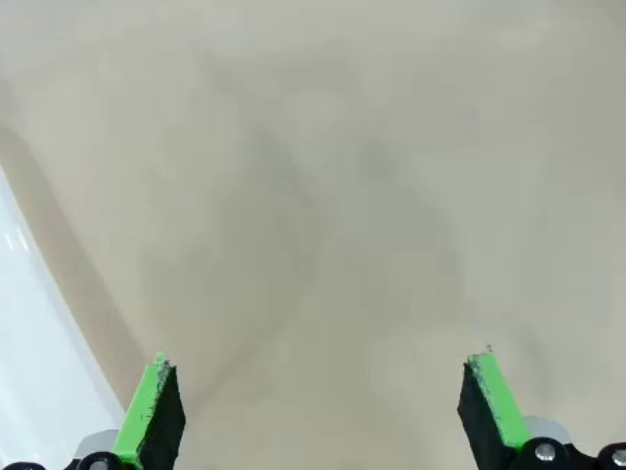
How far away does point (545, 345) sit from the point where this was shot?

About 22.8 cm

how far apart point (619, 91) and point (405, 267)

About 15.6 cm

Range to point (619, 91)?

About 23.6 cm

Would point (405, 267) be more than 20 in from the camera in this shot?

Nope

